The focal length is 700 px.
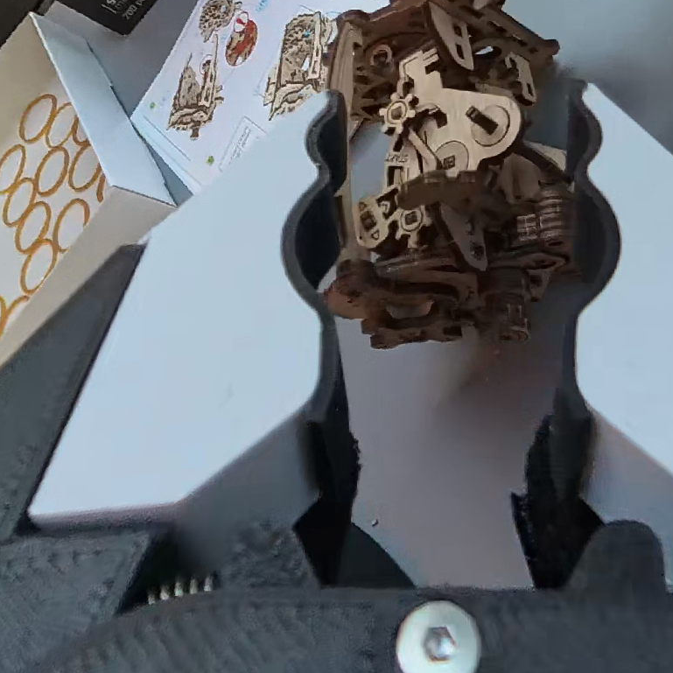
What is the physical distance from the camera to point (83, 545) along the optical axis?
72 mm

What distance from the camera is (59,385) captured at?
84 mm

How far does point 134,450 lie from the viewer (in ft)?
0.253

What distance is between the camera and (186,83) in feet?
1.085

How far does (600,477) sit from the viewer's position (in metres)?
0.073

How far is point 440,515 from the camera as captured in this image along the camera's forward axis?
21.8 centimetres

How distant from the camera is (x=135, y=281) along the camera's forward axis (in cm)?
9.4

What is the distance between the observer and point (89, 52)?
0.403 m
